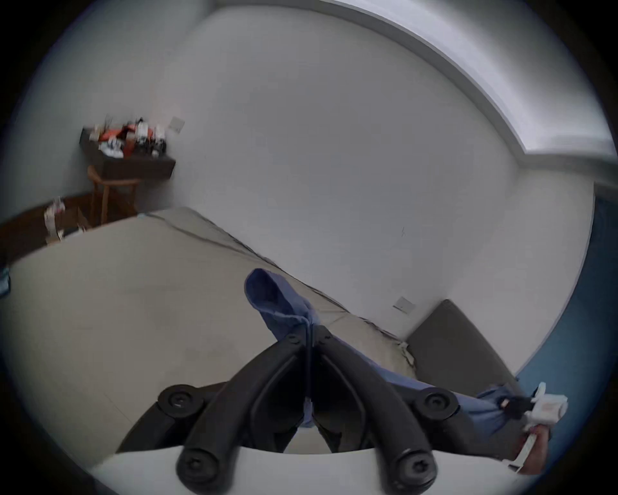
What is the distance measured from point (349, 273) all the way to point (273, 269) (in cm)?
49.0

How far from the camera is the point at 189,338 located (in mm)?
463

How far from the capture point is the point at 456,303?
3.728 feet

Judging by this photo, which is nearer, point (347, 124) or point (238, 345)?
point (238, 345)

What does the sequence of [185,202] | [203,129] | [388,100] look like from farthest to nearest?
[185,202] → [203,129] → [388,100]

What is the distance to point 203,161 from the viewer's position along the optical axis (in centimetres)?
102.5

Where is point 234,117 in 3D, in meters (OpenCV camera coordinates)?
(-0.484, -0.840, 0.921)

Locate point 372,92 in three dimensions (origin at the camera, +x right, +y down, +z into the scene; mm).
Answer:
(380, -941, 801)

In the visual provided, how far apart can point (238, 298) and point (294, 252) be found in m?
0.490

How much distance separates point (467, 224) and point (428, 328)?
2.661ft

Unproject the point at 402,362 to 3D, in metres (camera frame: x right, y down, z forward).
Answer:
(0.638, 0.779, 0.988)

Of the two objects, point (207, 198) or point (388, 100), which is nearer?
point (388, 100)

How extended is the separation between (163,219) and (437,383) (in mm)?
1909

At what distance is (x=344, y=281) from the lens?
46.46 inches

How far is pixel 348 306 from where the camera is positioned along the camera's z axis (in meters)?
1.237

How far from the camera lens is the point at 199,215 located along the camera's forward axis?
113.3 cm

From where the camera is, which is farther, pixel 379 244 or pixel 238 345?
pixel 379 244

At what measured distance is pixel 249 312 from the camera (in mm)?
735

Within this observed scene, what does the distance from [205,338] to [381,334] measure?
3.759 feet

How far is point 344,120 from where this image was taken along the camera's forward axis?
88.2 cm

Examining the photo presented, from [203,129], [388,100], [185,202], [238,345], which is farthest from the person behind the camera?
[185,202]

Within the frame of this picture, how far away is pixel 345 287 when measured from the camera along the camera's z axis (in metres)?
1.192

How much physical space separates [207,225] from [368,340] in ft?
4.200
